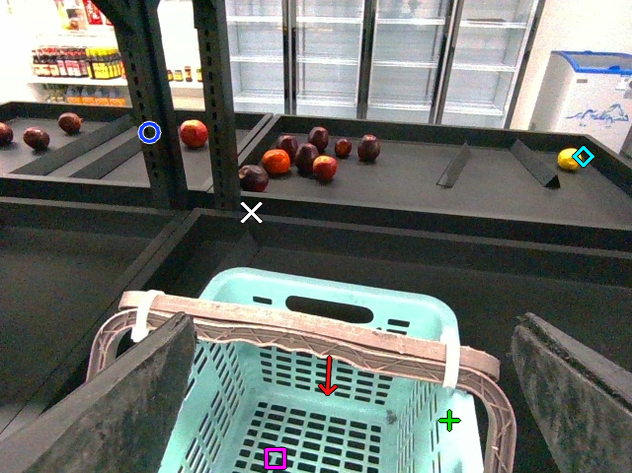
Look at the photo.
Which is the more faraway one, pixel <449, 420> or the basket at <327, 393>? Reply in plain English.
Out of pixel <449, 420> and the basket at <327, 393>, the one further from the camera is the basket at <327, 393>.
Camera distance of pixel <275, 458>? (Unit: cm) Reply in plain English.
The camera's distance to pixel <275, 458> comes out to 47.9 cm.
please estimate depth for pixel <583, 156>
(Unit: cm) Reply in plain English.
From the viewpoint of this photo, pixel <583, 156> is 144.0 cm away.
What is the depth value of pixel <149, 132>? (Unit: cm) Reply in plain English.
The depth of pixel <149, 132> is 82.8 cm.
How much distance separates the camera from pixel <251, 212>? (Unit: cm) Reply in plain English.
The z-distance from the camera to pixel <251, 212> is 100.2 cm.
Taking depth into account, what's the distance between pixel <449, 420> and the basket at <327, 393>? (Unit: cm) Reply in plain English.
From pixel <449, 420> to the basket at <327, 393> it is 23.2 cm.
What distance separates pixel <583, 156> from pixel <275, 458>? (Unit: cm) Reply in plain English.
distance from pixel <583, 156> to pixel <275, 458> is roughly 152.7 cm
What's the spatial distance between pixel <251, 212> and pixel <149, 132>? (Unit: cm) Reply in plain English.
As the crow flies, pixel <251, 212> to pixel <149, 132> is 30.1 cm.
